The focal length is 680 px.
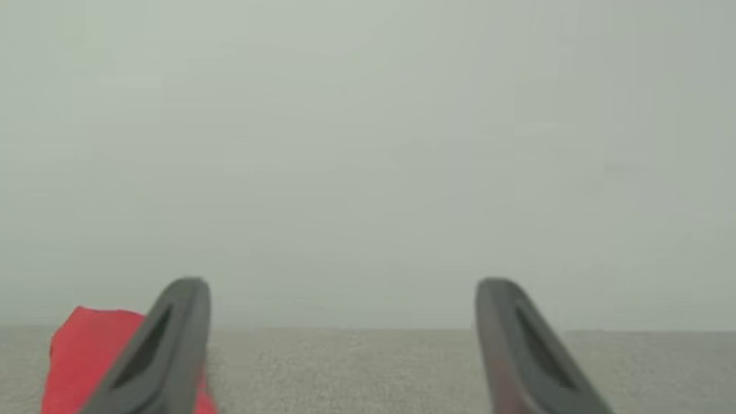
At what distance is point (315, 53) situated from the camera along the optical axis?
0.581 m

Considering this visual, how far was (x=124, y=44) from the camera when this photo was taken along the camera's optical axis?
59.4 centimetres

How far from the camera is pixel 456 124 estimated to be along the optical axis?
1.931 feet

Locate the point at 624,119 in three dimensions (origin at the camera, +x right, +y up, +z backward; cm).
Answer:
(21.2, 7.2, -57.5)

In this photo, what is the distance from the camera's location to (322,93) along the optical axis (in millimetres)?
591

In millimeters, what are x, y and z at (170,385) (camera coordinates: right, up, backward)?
(-25, -23, -84)

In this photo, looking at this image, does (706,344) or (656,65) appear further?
(656,65)

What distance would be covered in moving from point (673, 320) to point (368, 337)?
0.316m

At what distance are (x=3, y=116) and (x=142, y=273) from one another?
0.195 m

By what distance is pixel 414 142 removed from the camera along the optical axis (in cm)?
59.6

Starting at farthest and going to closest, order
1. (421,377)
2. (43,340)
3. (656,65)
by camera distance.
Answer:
(656,65), (43,340), (421,377)

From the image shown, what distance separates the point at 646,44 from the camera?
55.6cm

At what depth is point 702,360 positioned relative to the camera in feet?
1.386

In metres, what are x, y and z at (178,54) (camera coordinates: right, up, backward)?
(-0.165, 0.133, -0.592)

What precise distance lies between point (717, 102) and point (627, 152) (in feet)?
0.253

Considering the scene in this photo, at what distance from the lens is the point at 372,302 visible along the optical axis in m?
0.645

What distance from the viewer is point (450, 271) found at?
62.8 centimetres

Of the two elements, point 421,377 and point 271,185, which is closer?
point 421,377

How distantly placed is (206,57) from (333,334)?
27.4cm

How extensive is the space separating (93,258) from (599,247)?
48.2 cm

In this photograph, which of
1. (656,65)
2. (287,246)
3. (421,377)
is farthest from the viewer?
(287,246)

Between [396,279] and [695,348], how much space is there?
27.0cm

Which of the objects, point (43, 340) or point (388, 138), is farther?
point (388, 138)
